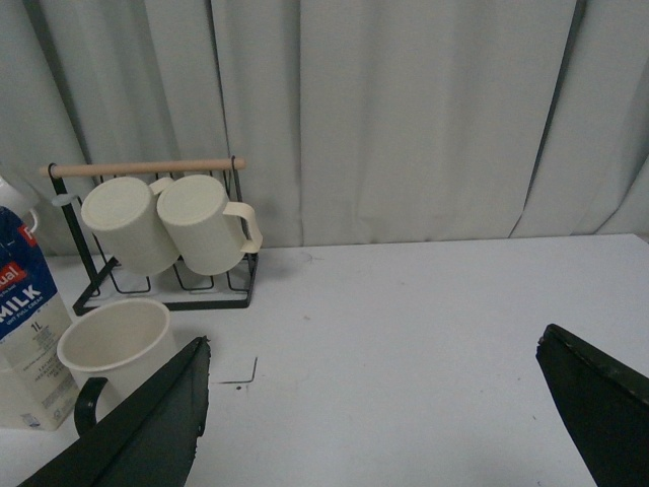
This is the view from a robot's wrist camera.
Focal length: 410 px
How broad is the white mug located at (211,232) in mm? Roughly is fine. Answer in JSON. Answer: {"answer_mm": 84}
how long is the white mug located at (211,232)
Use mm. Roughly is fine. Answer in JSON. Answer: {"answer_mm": 118}
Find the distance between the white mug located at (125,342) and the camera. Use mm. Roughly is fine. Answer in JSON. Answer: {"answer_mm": 417}
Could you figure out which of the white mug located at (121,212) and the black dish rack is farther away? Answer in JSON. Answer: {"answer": "black dish rack"}
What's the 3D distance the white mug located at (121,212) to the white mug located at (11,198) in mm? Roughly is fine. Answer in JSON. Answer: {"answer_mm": 182}
